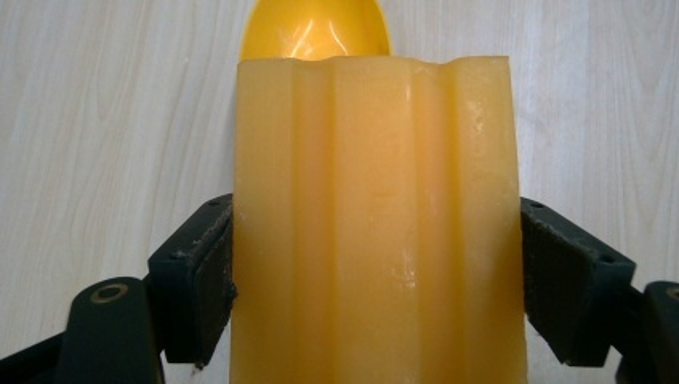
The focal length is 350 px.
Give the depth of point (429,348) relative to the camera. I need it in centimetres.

7.7 cm

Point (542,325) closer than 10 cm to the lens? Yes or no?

yes

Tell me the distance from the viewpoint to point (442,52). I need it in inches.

8.9 in

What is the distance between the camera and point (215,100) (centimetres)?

23.2 cm

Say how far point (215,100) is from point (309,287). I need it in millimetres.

191 mm

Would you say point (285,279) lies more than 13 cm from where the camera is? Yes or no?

no

